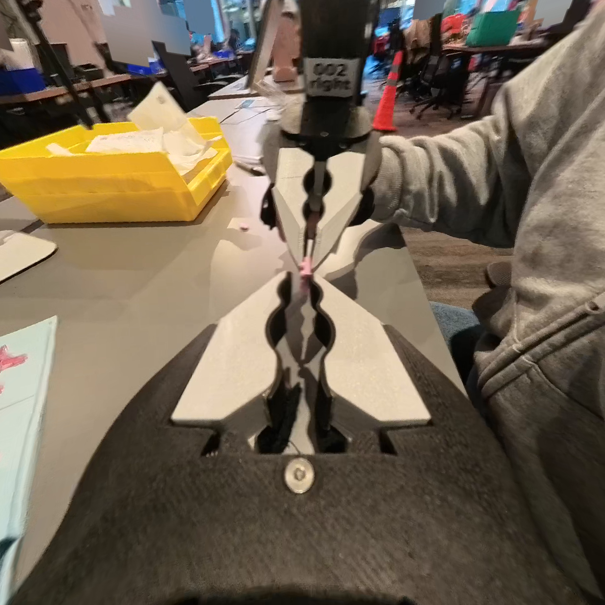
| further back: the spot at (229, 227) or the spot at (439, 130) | the spot at (439, 130) |
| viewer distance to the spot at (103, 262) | 335 millimeters |
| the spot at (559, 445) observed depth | 155 millimeters |
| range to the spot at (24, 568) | 135 millimeters |
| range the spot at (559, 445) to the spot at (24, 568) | 310 millimeters |
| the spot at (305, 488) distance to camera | 50 millimeters |
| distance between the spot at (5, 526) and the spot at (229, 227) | 345 millimeters |
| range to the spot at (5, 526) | 146 millimeters |
